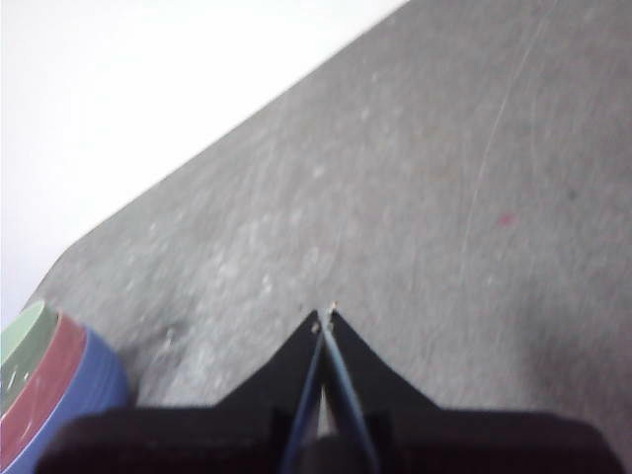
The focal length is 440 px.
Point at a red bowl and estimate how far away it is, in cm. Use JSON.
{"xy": [30, 410], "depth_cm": 30.1}
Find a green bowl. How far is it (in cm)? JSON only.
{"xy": [25, 340], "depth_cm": 31.5}
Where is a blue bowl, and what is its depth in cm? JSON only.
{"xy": [97, 387], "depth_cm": 34.3}
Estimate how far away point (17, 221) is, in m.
0.99
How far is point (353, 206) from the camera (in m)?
0.39
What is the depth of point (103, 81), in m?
0.78
